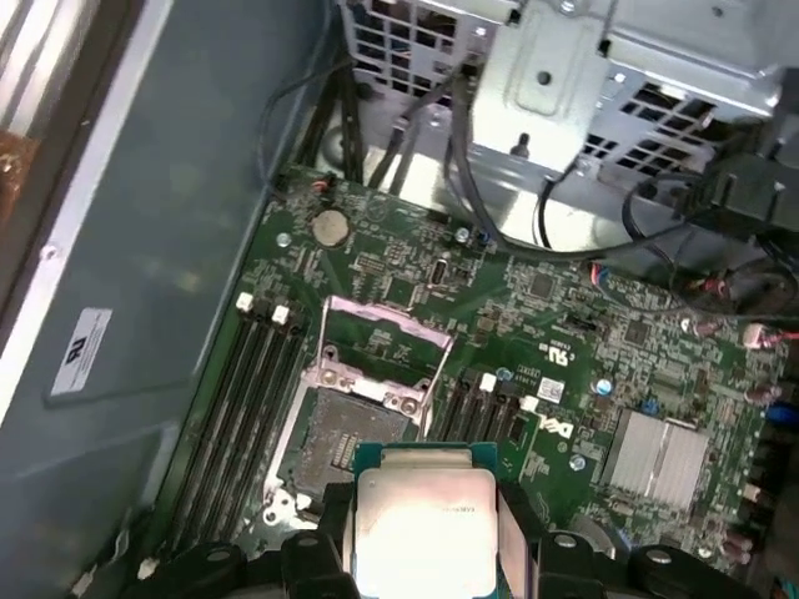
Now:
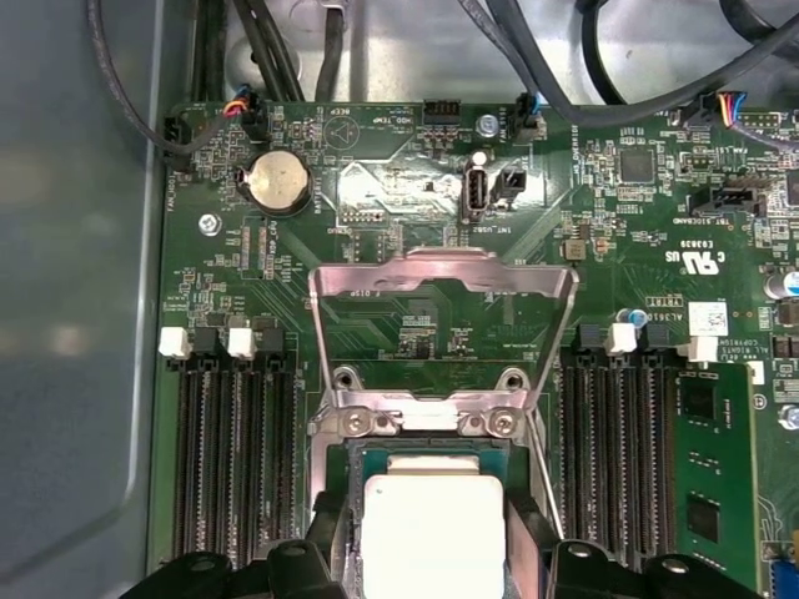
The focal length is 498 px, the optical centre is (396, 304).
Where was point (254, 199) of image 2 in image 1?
[313, 234]
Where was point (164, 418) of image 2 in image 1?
[223, 340]
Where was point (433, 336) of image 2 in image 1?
[388, 346]
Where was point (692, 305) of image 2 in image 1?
[544, 379]
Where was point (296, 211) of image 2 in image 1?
[334, 248]
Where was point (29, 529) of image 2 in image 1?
[157, 372]
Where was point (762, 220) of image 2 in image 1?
[604, 343]
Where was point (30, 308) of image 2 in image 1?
[192, 270]
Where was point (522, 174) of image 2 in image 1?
[468, 271]
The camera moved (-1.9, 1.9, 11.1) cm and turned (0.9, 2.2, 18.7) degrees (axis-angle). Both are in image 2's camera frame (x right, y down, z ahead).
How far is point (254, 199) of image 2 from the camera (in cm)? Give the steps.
In image 1: (313, 234)
Lens distortion: small
Without the rotation = (313, 234) rotated by (-0.9, -2.2, -18.7) degrees = (277, 275)
Disparity in y = 275 − 199 = 76 px
Pixels from centre = 275 − 304 = -29 px
Depth = (focal length × move down − pixels from centre × move ahead) ÷ disparity = (498 × 1.9 − (-29) × 11.1) ÷ 76 = (946.2 − (-321.9)) ÷ 76 = 1268.1 ÷ 76 = 16.7 cm
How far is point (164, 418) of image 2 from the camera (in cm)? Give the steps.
In image 1: (223, 340)
Lens distortion: small
Without the rotation = (223, 340) rotated by (-0.9, -2.2, -18.7) degrees = (224, 406)
Disparity in x = 224 − 164 = 60 px
Pixels from centre = 224 − 396 = -172 px
Depth = (focal length × move right − pixels from centre × move ahead) ÷ disparity = (498 × (-1.9) − (-172) × 11.1) ÷ 60 = (-946.2 − (-1909.2)) ÷ 60 = 963 ÷ 60 = 16.1 cm
